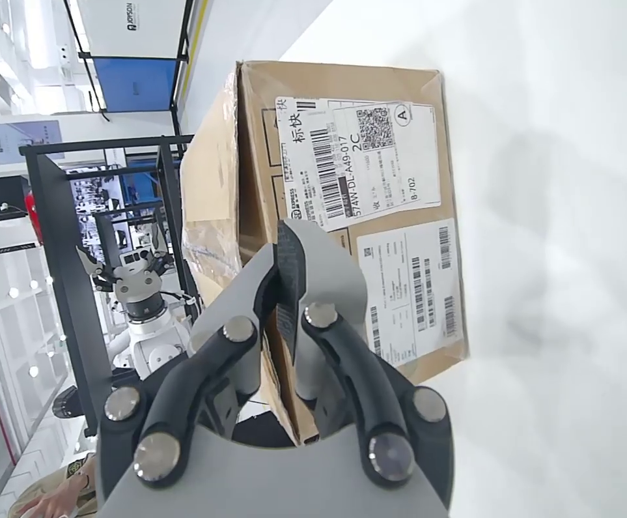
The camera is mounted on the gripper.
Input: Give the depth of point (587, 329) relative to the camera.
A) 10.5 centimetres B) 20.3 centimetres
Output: B)
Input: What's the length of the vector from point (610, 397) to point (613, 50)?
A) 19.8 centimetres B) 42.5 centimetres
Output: A)
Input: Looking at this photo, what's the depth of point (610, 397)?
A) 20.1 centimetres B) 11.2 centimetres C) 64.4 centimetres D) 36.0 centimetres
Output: A)
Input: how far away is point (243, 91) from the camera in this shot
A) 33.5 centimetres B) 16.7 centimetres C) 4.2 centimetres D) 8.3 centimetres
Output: B)
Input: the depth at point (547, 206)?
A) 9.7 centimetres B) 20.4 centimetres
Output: B)
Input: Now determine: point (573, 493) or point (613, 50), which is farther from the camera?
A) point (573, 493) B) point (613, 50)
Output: A)
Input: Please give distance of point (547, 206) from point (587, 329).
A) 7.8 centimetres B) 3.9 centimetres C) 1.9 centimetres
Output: A)
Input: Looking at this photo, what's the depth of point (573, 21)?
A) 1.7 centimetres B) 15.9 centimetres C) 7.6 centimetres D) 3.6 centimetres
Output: B)
